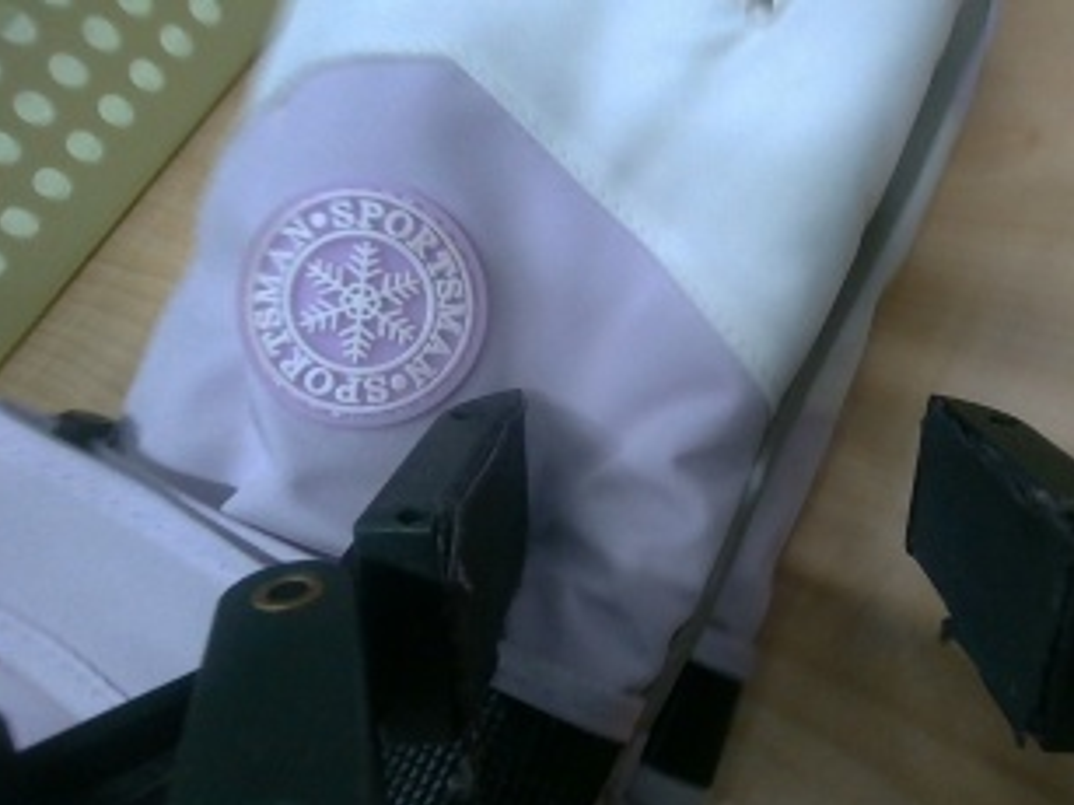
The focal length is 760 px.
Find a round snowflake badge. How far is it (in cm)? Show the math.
Location: (362, 306)
Opposite edges: (243, 306), (484, 306)
Apparent size = 484 - 243 = 241 px
Physical size ~ 2.9 cm
Distance = focal length * physical size / apparent size = 760 * 2.9 / 241 = 9.1 cm
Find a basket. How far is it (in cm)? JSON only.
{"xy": [12, 159], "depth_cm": 22.1}
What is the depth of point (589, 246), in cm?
12.3
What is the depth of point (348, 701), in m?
0.05
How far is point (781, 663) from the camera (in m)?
0.12
